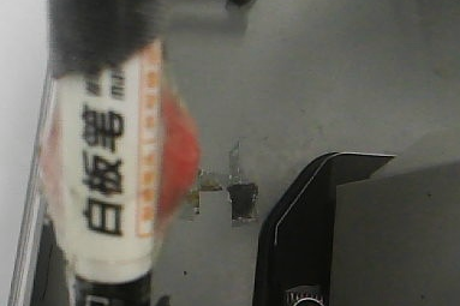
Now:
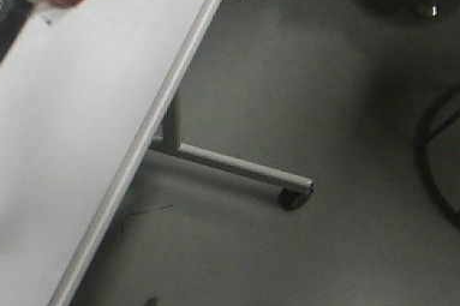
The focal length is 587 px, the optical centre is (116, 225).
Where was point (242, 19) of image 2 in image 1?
out of view
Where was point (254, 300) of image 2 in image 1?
[226, 112]
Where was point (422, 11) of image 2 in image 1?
out of view
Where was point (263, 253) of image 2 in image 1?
[225, 60]
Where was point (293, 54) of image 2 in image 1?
out of view
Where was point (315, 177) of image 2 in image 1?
out of view
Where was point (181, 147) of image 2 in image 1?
out of view
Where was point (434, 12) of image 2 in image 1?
out of view
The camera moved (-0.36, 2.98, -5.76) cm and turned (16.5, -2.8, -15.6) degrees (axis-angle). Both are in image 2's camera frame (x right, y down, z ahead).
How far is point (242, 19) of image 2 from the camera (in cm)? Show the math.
Match in image 1: out of view, so can't triangulate
Depth by eye ≈ 162.7 cm
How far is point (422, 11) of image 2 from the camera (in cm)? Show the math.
Match in image 1: out of view, so can't triangulate
Depth by eye ≈ 155.6 cm
